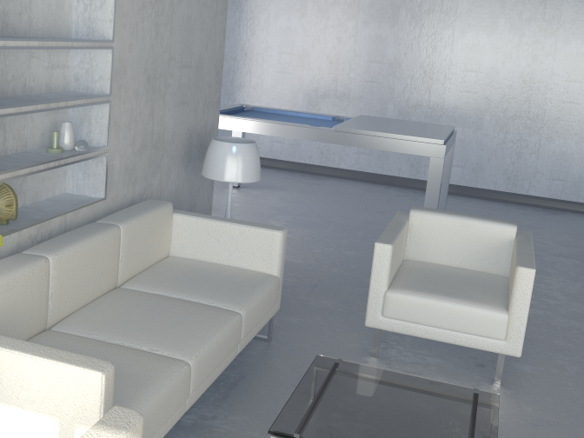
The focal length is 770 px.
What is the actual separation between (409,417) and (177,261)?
1481 mm

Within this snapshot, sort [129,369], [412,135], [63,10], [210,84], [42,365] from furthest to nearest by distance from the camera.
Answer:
[412,135] → [210,84] → [63,10] → [129,369] → [42,365]

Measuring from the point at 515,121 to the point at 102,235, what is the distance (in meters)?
5.78

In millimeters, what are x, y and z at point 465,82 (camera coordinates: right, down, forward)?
(1793, -1412, 8058)

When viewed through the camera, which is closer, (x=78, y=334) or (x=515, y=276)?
(x=78, y=334)

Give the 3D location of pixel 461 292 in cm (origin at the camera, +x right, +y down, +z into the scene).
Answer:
(83, 36, 386)

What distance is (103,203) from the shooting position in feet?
12.2

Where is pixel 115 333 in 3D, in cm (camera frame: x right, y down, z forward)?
(-68, 44, 295)

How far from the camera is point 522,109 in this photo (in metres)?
7.97

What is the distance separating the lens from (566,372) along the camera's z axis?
4.02 m

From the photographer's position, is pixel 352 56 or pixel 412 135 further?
pixel 352 56

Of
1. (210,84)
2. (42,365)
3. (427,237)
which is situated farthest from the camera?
(210,84)

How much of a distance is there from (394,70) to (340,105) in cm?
69

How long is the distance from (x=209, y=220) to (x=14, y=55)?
4.17ft

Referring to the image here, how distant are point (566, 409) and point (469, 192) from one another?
15.9 feet

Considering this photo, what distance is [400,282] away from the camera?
3.93 metres

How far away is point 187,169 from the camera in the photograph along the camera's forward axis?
4670 millimetres

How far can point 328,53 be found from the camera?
8.38 meters

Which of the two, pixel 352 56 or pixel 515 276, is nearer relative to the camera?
pixel 515 276

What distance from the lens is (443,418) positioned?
2979 mm

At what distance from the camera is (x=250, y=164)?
431cm

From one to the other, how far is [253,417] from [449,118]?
5.62m

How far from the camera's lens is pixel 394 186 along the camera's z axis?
848 centimetres
